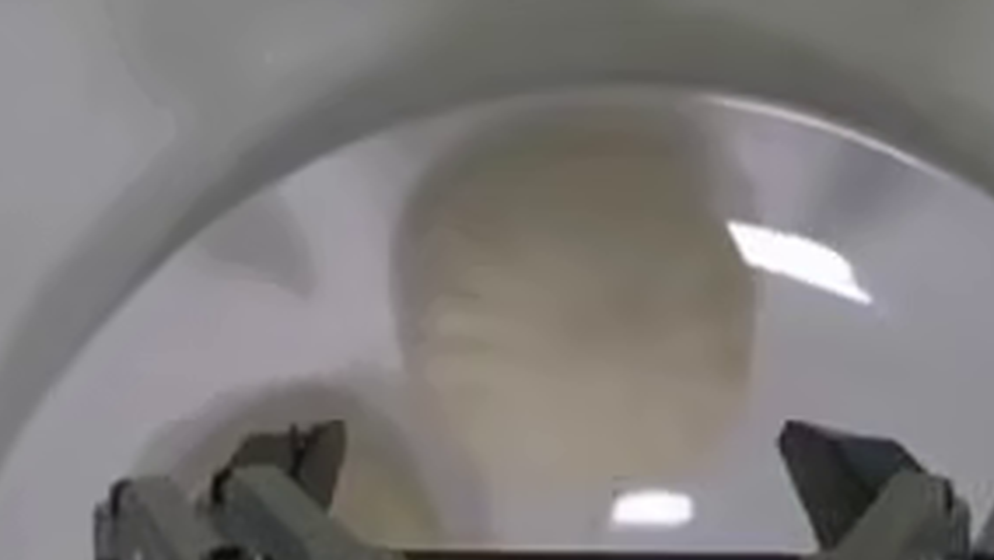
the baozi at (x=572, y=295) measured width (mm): 84
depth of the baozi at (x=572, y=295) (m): 0.27
